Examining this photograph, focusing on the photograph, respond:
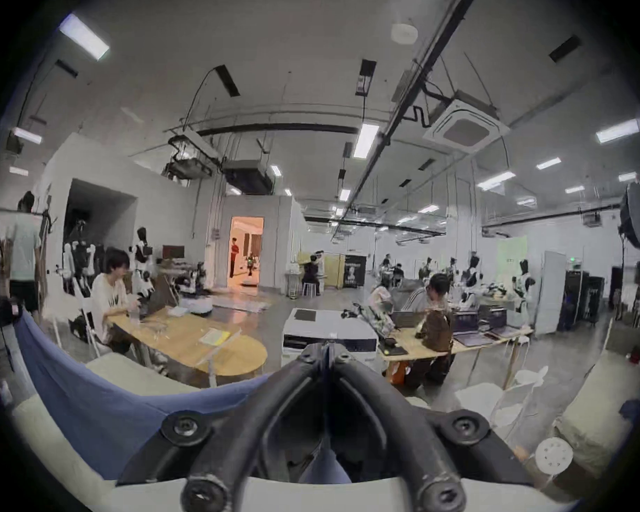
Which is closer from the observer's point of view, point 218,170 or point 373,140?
point 373,140

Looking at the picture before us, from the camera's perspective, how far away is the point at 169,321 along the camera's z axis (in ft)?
3.76

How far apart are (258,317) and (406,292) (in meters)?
2.69

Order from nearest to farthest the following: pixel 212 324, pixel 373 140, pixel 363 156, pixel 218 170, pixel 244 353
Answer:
1. pixel 212 324
2. pixel 244 353
3. pixel 373 140
4. pixel 363 156
5. pixel 218 170

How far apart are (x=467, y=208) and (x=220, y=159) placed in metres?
7.42

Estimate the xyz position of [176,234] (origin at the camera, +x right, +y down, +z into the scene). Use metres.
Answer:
(-4.070, -0.624, 4.643)

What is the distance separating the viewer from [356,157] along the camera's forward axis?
3738mm

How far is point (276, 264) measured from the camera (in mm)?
5998

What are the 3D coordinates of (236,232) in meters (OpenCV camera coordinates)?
(-2.691, -0.768, 6.051)

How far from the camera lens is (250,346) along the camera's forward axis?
1.70m

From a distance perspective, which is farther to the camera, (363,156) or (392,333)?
(363,156)

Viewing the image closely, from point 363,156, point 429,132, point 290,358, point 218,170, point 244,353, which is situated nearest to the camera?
point 290,358

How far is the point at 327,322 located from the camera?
4.473ft

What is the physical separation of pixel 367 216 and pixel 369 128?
4.58m

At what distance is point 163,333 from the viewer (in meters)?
0.97

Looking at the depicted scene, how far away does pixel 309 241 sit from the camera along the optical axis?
6.89 m

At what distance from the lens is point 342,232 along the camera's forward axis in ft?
22.23

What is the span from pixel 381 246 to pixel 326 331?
6.12m

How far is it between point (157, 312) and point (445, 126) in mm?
3925

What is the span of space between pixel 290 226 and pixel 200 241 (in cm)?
278.3

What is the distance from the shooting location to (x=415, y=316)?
4.662 ft

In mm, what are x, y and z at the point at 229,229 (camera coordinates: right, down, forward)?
(-2843, -860, 5828)

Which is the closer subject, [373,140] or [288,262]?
[373,140]
